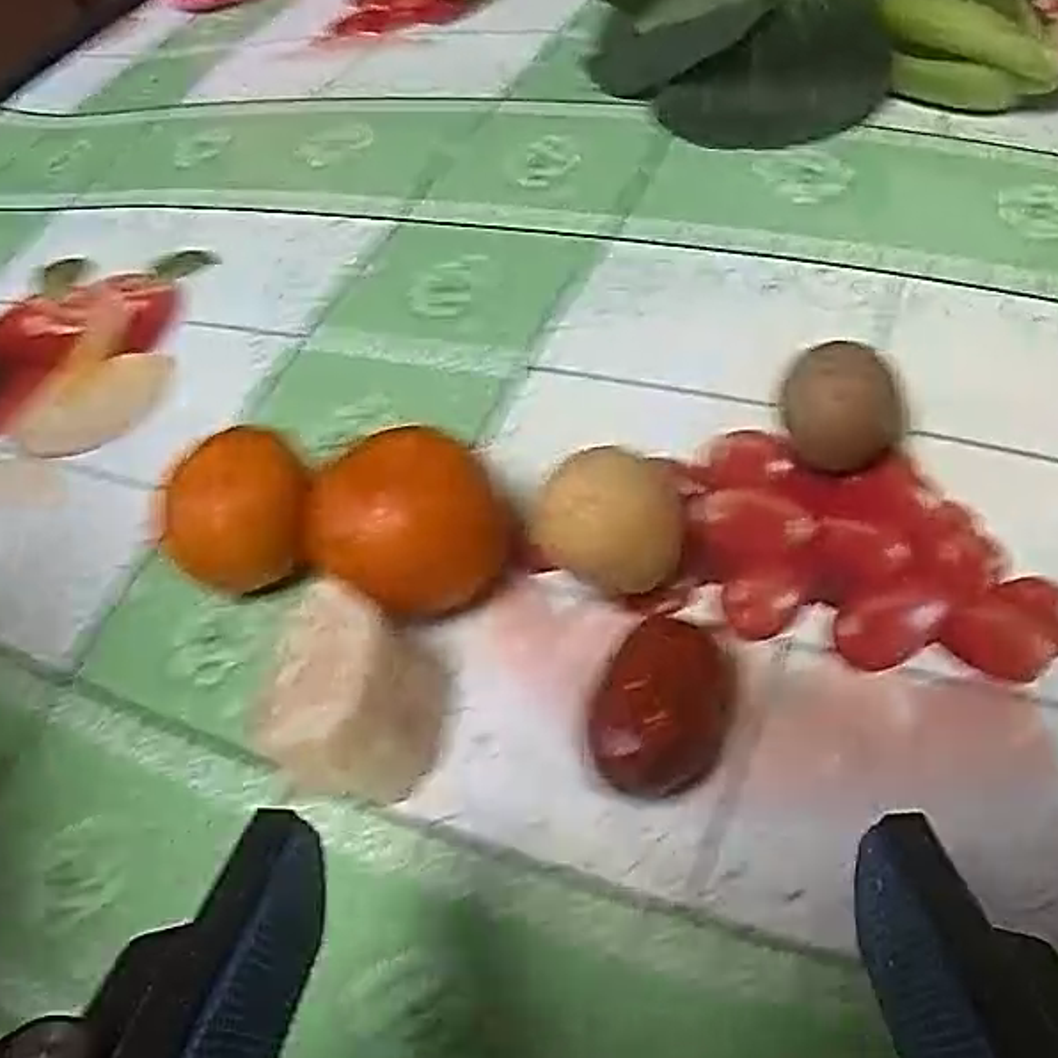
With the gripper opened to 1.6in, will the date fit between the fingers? yep
